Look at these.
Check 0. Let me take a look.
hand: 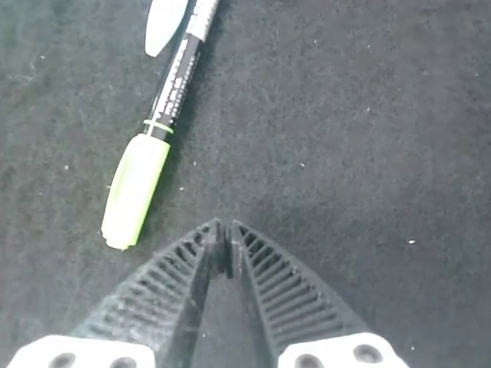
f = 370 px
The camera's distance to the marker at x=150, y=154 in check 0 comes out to 0.13 metres.
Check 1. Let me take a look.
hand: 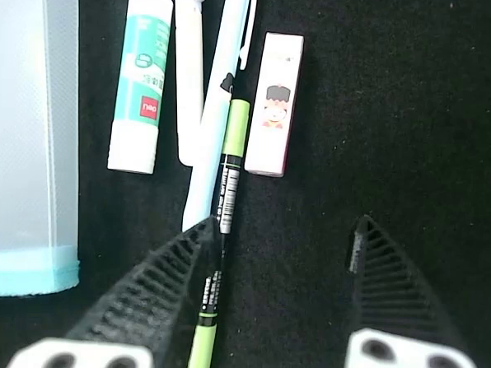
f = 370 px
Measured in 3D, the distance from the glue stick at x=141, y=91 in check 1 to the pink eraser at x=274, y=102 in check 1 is 0.06 metres.
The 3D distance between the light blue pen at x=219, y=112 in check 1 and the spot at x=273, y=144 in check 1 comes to 0.03 metres.
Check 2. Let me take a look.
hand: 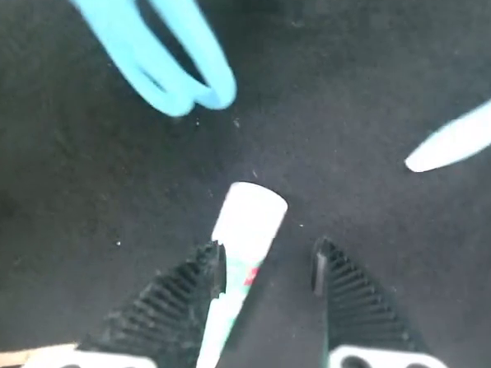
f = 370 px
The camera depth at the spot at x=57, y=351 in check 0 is 0.08 metres.
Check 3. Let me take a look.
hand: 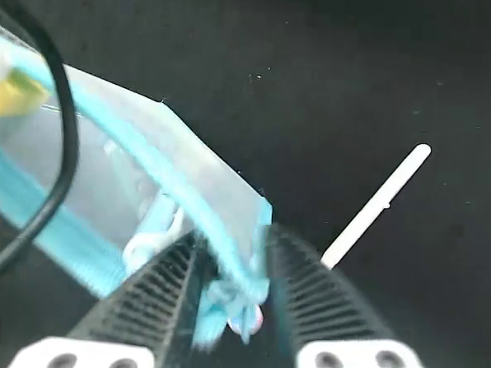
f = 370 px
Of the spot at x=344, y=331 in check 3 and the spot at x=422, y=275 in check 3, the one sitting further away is the spot at x=422, y=275 in check 3.
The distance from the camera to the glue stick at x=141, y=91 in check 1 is 0.16 metres.
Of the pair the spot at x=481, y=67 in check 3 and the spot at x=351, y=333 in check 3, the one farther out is the spot at x=481, y=67 in check 3.
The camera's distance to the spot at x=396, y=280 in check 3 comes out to 0.31 metres.
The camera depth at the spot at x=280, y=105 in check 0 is 0.14 metres.
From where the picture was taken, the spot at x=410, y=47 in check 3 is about 0.34 metres away.
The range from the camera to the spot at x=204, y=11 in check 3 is 0.33 metres.
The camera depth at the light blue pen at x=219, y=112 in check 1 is 0.16 metres.
